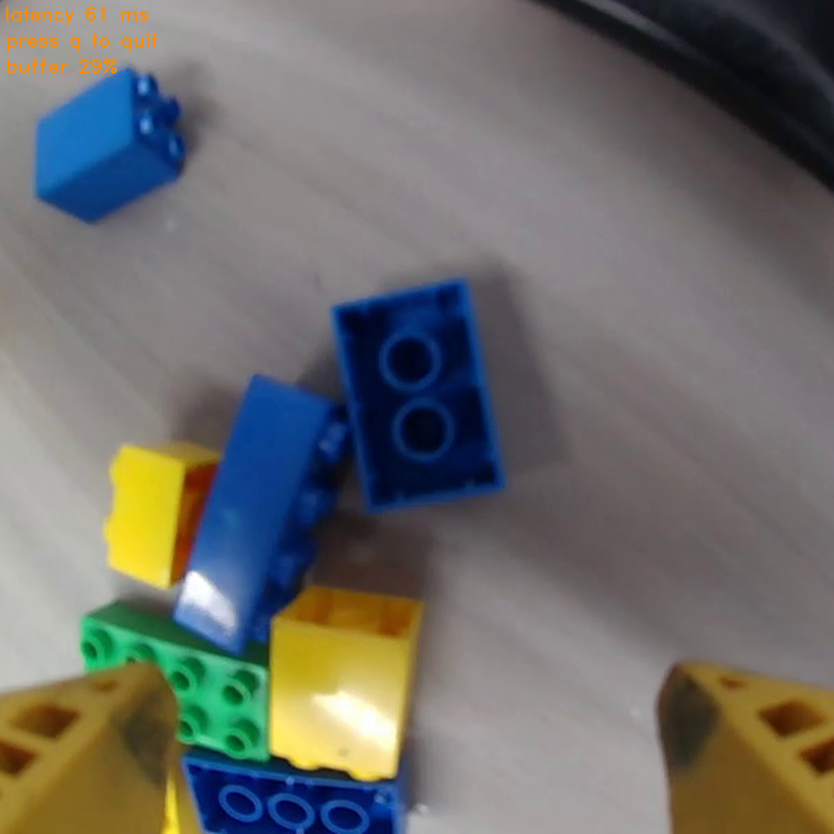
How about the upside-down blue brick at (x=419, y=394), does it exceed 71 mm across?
Nope.

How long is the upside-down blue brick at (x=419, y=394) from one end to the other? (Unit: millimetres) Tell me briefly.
The estimate for the length of the upside-down blue brick at (x=419, y=394) is 48 mm.

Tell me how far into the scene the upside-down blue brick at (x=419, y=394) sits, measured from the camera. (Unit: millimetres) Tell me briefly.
The range from the camera to the upside-down blue brick at (x=419, y=394) is 133 mm.

